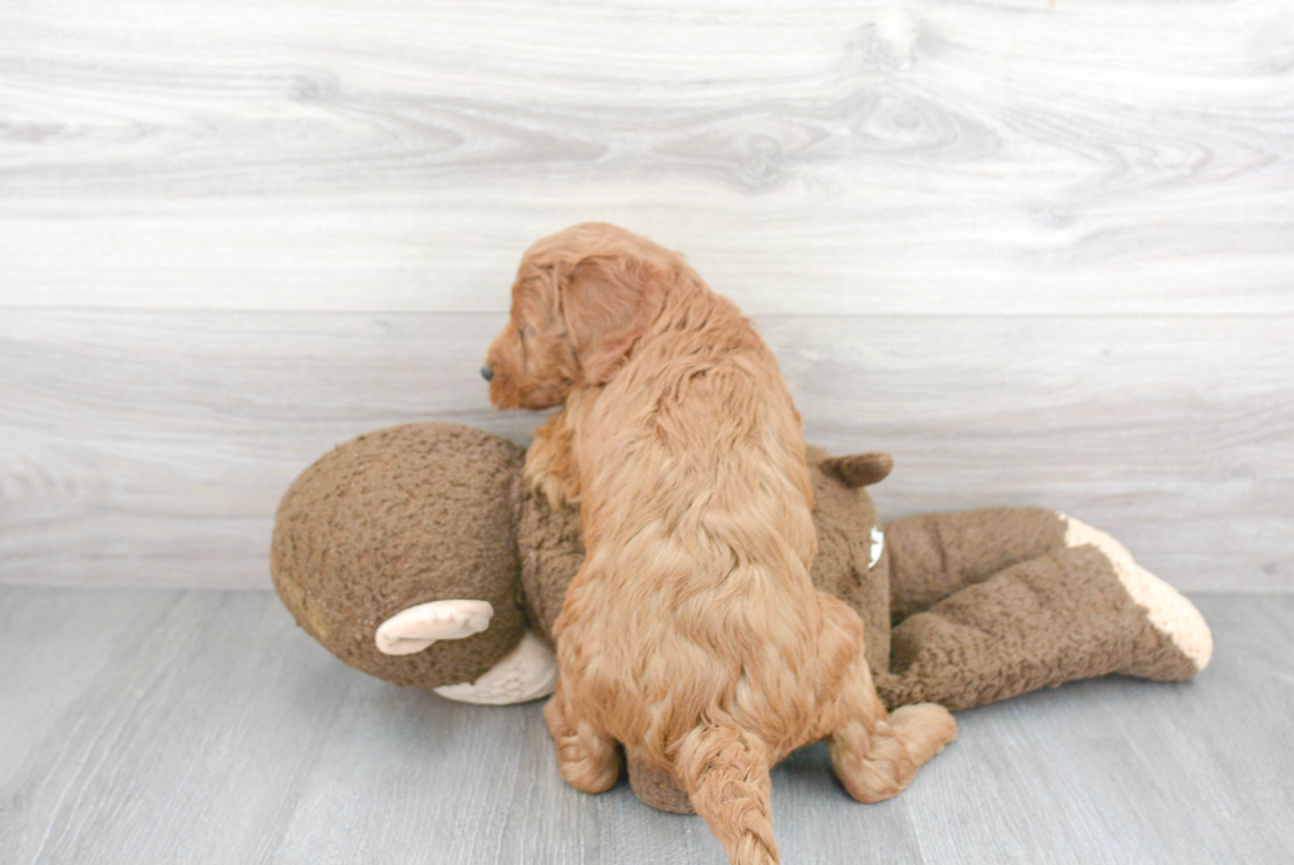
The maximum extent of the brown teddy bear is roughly 22.4 inches.
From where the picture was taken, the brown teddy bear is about 26.4 inches away.
